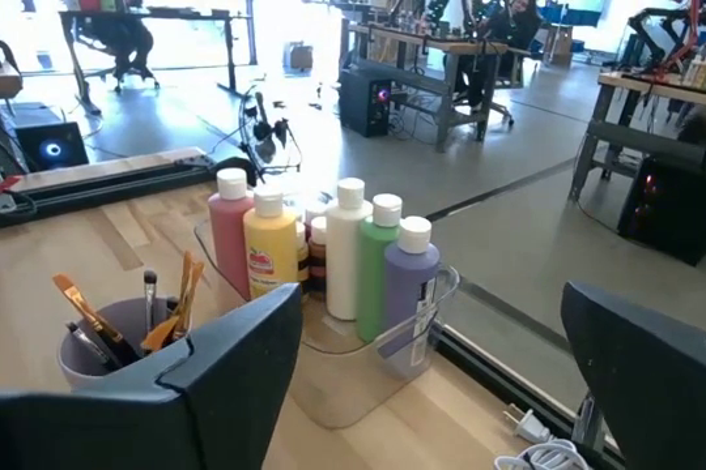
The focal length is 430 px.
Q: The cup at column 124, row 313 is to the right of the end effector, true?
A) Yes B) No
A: B
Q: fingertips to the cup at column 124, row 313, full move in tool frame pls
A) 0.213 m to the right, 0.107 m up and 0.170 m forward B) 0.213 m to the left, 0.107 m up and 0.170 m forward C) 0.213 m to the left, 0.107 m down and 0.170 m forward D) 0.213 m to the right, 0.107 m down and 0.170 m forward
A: C
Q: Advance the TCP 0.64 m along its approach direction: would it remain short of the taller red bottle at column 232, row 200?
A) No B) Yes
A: A
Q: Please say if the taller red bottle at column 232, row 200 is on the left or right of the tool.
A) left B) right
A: A
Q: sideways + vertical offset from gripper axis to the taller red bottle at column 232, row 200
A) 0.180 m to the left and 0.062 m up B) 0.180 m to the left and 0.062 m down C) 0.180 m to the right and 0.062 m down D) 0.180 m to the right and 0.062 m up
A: B
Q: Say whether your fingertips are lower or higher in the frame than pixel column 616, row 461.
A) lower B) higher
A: B
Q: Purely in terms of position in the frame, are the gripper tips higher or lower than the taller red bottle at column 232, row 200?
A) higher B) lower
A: B
